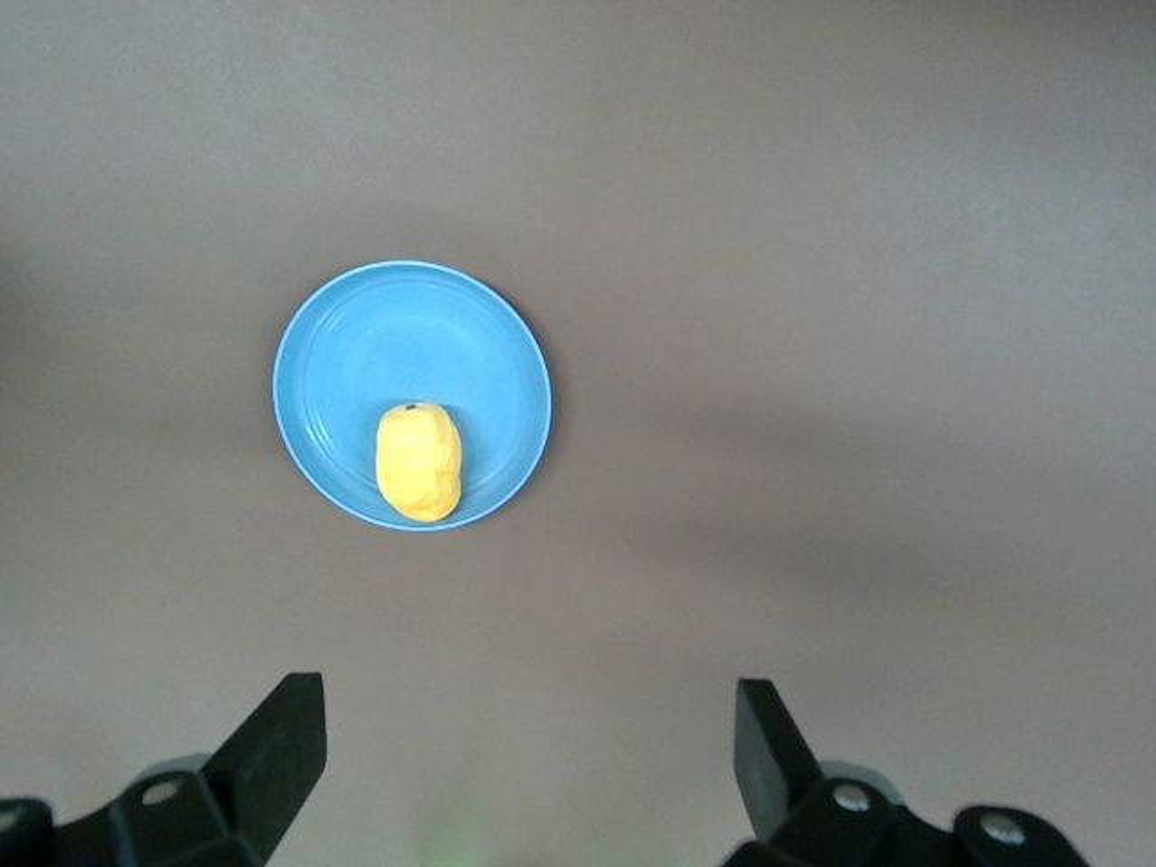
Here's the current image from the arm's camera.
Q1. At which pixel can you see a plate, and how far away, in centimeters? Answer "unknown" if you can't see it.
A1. column 353, row 360, 50.9 centimeters

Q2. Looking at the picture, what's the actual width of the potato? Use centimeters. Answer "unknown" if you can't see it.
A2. 5.9

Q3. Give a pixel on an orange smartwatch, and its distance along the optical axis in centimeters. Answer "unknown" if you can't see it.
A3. unknown

